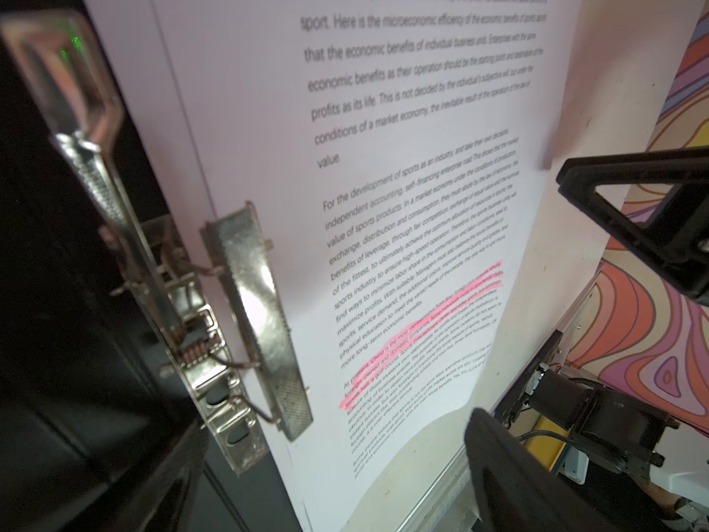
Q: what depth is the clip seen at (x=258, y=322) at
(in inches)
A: 2.7 inches
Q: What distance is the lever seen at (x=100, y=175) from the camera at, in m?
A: 0.054 metres
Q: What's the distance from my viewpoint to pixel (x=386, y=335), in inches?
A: 6.0 inches
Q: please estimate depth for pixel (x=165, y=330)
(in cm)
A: 7.1 centimetres
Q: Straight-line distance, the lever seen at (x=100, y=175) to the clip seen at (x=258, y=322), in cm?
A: 4.2 centimetres
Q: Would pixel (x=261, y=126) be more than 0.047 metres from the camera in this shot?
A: yes
